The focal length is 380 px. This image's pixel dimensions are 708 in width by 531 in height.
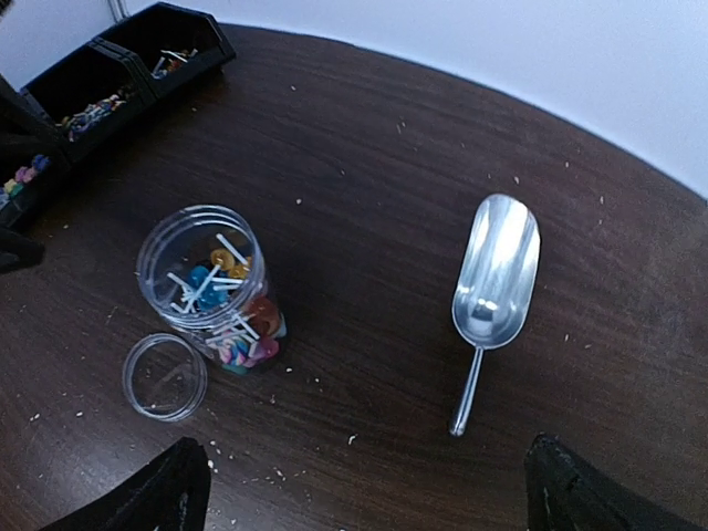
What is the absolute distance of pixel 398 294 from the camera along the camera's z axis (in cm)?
29.5

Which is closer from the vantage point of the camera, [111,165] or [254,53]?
[111,165]

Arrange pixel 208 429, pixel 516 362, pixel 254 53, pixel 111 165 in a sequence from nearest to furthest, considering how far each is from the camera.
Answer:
pixel 208 429
pixel 516 362
pixel 111 165
pixel 254 53

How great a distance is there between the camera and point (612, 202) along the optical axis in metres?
0.365

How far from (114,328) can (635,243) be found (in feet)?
1.712

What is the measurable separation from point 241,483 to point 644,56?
2.002 feet

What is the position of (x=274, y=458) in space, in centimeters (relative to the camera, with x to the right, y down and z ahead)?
(-5.8, 13.4, 23.0)

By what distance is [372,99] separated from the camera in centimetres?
41.5

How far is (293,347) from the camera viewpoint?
270 millimetres

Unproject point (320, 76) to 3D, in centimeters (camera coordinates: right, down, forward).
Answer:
(-5.0, -23.5, 43.4)

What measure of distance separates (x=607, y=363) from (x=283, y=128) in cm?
39.5

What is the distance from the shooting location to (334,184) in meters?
0.346

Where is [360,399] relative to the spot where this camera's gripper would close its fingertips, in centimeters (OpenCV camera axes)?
(-0.1, 4.2, 16.2)

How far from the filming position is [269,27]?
20.65 inches

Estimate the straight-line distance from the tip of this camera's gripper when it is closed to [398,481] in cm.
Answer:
16.7

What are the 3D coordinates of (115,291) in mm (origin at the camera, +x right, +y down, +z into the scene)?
(-213, 25, 280)

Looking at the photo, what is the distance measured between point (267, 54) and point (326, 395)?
0.447m

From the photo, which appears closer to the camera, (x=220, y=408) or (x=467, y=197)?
(x=220, y=408)

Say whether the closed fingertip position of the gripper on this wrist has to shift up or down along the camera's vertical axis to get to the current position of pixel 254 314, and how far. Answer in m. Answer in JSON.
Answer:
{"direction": "up", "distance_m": 0.024}

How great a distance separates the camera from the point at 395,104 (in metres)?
0.412

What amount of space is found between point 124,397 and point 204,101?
1.131 ft

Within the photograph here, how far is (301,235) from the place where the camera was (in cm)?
31.7

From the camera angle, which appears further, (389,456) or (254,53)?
(254,53)

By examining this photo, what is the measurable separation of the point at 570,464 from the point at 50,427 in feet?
1.146

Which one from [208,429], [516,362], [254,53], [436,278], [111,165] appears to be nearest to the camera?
[208,429]

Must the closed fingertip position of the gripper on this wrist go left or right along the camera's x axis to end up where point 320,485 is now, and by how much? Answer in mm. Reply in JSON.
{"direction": "left", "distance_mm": 28}

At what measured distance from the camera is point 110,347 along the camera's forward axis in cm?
25.5
